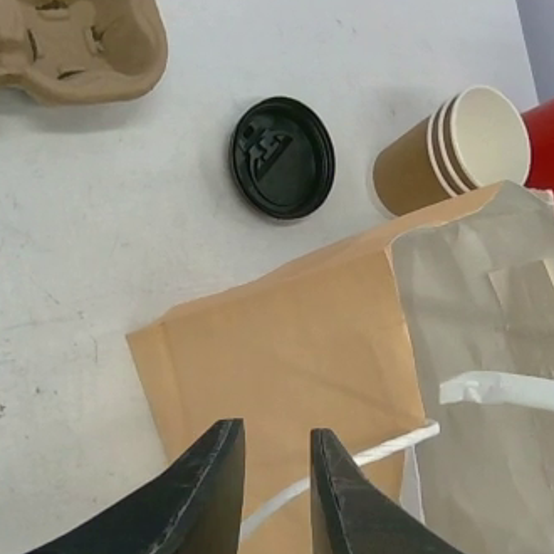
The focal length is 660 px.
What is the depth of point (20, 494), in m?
0.403
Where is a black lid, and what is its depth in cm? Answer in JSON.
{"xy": [279, 145], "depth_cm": 51.6}
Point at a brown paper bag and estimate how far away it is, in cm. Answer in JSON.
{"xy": [343, 341], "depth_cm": 25.6}
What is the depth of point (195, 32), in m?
0.502
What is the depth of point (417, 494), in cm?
23.9
